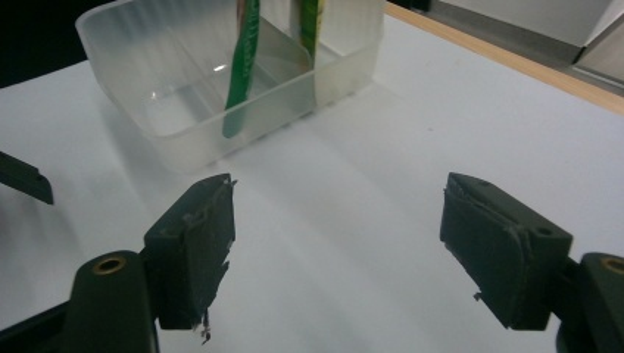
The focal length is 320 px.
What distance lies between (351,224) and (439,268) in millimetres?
64

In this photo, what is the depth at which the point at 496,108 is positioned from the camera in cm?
29.3

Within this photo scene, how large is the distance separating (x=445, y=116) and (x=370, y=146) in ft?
0.257

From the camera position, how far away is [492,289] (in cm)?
7.6

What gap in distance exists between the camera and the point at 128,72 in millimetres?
300

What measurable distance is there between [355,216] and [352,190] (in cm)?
2.4

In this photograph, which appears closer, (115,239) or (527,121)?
(115,239)

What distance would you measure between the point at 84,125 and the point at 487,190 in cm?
36.2

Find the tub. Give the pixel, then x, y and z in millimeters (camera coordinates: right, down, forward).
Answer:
(183, 133), at (-90, -30, 226)

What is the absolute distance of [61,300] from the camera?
8.18 inches

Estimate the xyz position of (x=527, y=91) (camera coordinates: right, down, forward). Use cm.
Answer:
(20.6, -8.0, 30.3)

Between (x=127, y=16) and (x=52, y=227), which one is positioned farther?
(x=127, y=16)

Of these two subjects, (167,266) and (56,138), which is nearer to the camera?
(167,266)

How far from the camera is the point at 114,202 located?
0.254 m

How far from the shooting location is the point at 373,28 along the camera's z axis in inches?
11.87

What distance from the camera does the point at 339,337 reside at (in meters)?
0.183

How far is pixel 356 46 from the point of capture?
0.333m

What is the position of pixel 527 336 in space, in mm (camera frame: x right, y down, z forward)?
(120, 89, 176)
